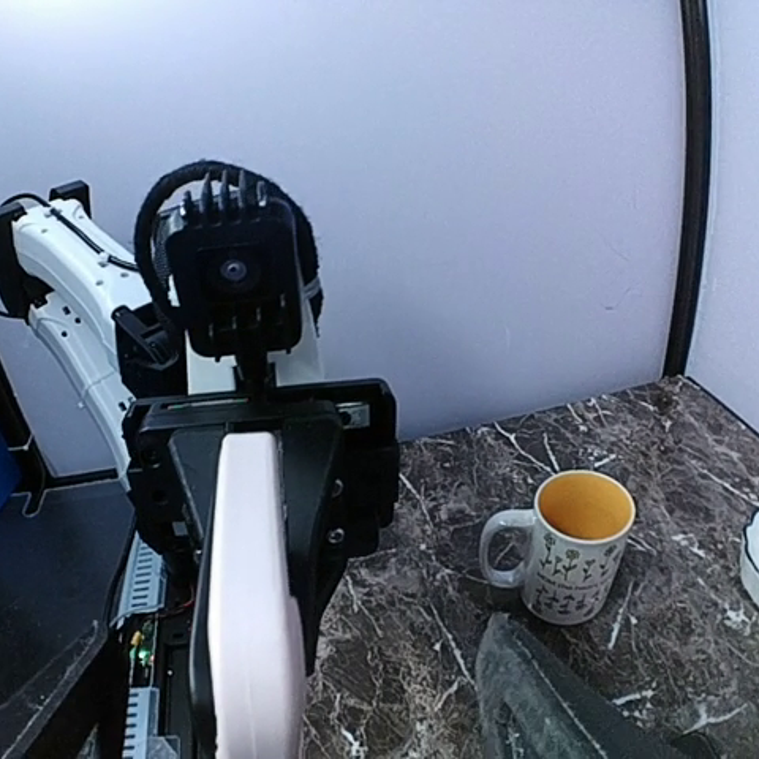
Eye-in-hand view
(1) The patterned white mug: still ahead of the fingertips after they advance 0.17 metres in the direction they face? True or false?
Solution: true
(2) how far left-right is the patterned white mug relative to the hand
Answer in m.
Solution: right: 0.249
